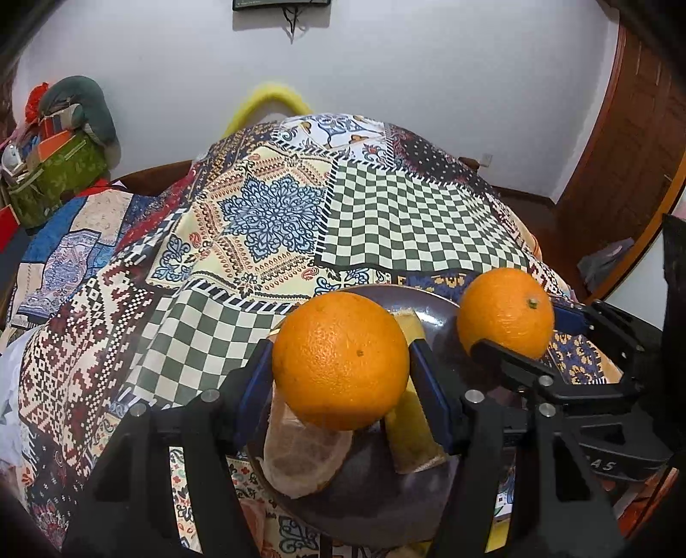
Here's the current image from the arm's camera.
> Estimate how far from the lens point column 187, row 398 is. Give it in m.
0.145 m
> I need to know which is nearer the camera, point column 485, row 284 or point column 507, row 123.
point column 485, row 284
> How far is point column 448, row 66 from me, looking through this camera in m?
0.904 m
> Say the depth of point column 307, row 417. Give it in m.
0.095 m
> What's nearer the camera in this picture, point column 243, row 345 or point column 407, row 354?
point column 407, row 354
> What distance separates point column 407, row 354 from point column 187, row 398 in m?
0.149 m
